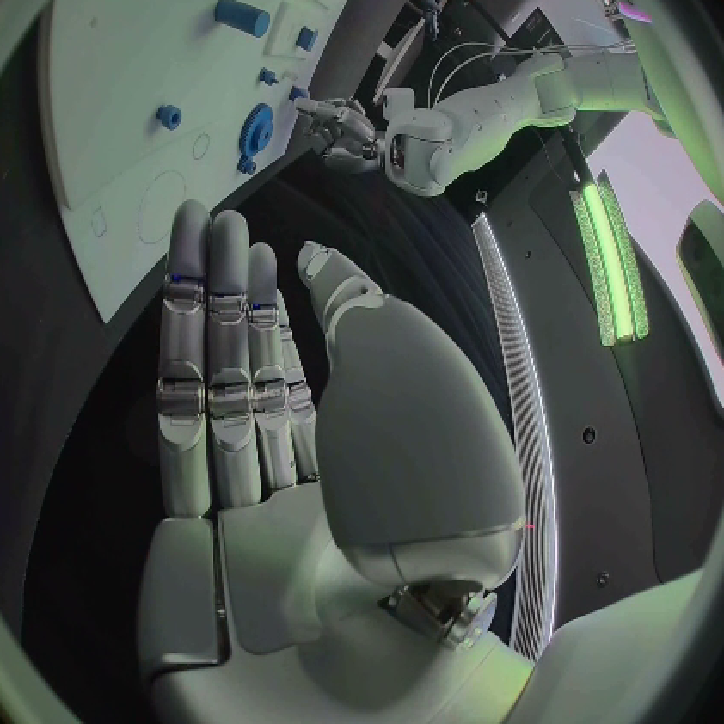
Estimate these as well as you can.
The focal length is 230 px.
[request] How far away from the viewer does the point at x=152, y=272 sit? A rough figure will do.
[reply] About 18 cm.
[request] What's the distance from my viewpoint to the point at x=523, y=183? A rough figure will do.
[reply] About 239 cm.
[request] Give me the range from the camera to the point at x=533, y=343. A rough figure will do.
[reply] About 169 cm.
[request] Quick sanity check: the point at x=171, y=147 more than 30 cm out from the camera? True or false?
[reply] False.
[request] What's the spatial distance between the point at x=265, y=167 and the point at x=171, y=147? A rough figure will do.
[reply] About 27 cm.
